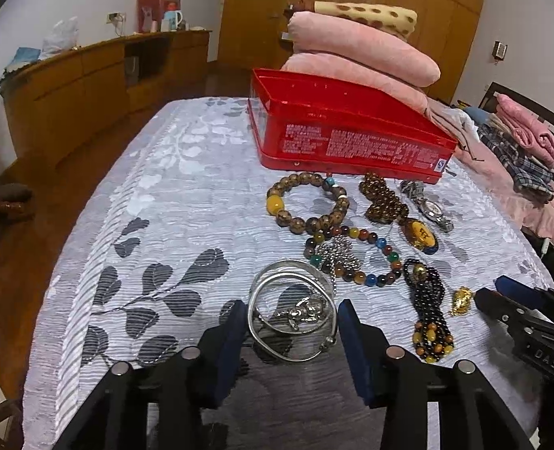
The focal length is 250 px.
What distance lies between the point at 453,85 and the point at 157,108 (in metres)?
3.567

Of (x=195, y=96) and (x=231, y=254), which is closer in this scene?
(x=231, y=254)

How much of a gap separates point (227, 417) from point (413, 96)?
114.7 centimetres

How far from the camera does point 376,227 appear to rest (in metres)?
0.199

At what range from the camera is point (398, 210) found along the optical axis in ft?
0.685

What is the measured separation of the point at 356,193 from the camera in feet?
0.766

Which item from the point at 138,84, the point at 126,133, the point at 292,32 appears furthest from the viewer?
the point at 138,84

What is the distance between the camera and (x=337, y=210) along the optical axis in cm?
19.2

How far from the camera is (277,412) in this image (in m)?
0.091

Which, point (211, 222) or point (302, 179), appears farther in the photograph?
point (302, 179)

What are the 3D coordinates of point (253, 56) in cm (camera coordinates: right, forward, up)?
(-39.6, 313.2, 256.2)

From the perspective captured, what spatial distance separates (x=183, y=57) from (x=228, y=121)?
2.259m

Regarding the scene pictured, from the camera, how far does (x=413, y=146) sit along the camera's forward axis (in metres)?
0.241

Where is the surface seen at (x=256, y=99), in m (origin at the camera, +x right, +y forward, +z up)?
(-0.026, 0.274, 0.152)

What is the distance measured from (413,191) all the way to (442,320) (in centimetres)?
15.9

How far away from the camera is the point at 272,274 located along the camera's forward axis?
143mm

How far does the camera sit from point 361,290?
0.496 feet
